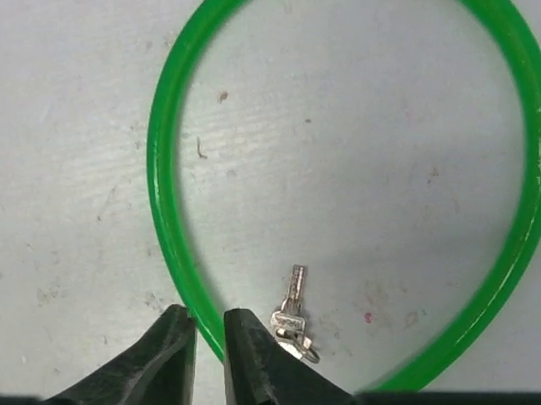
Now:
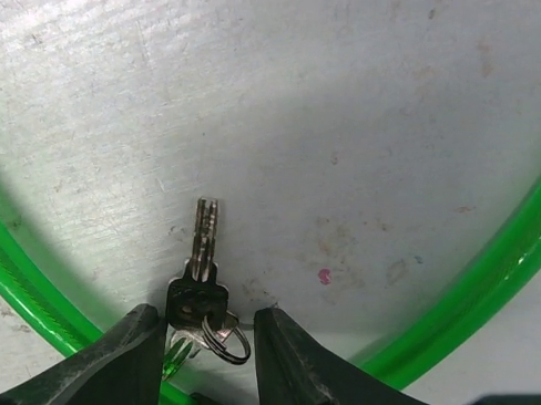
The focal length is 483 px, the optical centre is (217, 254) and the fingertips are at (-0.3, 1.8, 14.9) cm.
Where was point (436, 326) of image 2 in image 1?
[433, 354]
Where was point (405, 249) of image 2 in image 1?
[416, 305]
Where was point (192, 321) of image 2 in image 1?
[286, 339]
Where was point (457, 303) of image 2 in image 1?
[446, 340]
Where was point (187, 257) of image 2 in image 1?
[288, 297]
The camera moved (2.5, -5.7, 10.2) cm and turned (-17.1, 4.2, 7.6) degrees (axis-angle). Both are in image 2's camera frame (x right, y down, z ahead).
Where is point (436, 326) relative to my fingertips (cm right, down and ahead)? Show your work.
In image 1: (433, 354)
Lens distortion: small
With the camera's turn undone = (433, 354) rotated by (17.1, -4.2, -7.6) degrees = (392, 182)
Parallax in y = 182 - 326 = -144 px
Pixels from centre = 182 - 254 = -72 px
Depth = (focal length · move down - pixels from centre · move ahead) / parallax = (483 · (-5.7) - (-72) · 10.2) / (-144) = (-2753.1 - (-734.4)) / (-144) = -2018.7 / (-144) = 14.0 cm
Right of the camera = (x - centre x) · depth / focal length = (436 - 217) · 14.0 / 483 = 6.3 cm
Down from the camera = (y - centre y) · depth / focal length = (326 - 254) · 14.0 / 483 = 2.1 cm
Offset = (right, down, depth) - fingertips = (6.3, 2.1, 14.0) - (-0.3, 1.8, 14.9) = (6.6, 0.3, -0.9) cm
Between the fingers? no
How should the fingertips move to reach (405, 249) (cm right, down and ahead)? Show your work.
In image 1: (416, 305)
Lens distortion: small
With the camera's turn undone = (416, 305) rotated by (17.1, -4.2, -7.6) degrees = (375, 136)
Parallax in y = 136 - 249 = -113 px
Pixels from centre = 136 - 254 = -118 px
Depth = (focal length · move down - pixels from centre · move ahead) / parallax = (483 · (-5.7) - (-118) · 10.2) / (-113) = (-2753.1 - (-1203.6)) / (-113) = -1549.5 / (-113) = 13.7 cm
Right of the camera = (x - centre x) · depth / focal length = (405 - 217) · 13.7 / 483 = 5.3 cm
Down from the camera = (y - centre y) · depth / focal length = (249 - 254) · 13.7 / 483 = -0.1 cm
Offset = (right, down, depth) - fingertips = (5.3, -0.1, 13.7) - (-0.3, 1.8, 14.9) = (5.6, -1.9, -1.2) cm
Between the fingers? no
